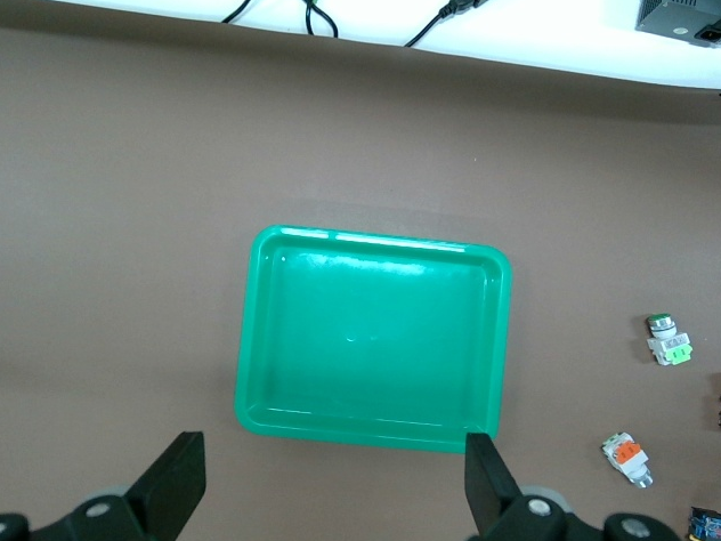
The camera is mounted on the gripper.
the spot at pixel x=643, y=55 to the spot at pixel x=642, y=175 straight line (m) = 0.166
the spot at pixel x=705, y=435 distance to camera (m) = 0.582
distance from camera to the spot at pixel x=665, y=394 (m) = 0.584
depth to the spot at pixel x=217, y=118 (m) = 0.594
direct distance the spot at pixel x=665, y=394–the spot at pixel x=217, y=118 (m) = 0.708
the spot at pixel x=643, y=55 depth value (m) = 0.603
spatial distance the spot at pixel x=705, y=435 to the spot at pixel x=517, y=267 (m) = 0.339
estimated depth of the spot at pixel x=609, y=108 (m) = 0.601
